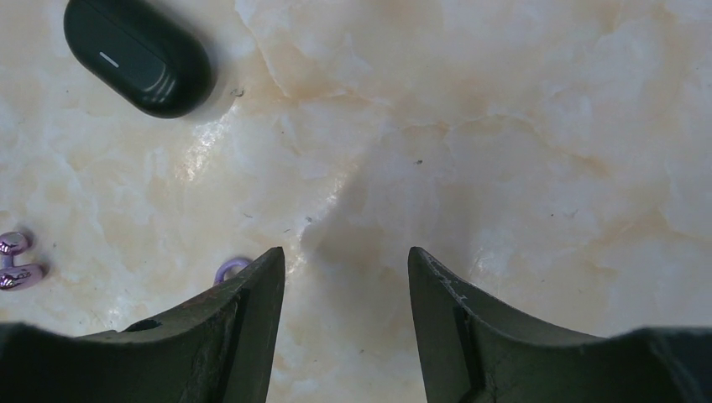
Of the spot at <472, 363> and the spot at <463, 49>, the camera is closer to the spot at <472, 363>.
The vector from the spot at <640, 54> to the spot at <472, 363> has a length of 14 cm.
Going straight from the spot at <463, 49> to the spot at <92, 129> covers 18 cm.
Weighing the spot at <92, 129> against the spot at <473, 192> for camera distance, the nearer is the spot at <473, 192>.
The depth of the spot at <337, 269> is 17 cm.
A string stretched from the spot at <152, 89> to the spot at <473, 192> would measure 14 cm.
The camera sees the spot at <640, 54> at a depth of 14 cm.
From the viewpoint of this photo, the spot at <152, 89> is 15 cm away.
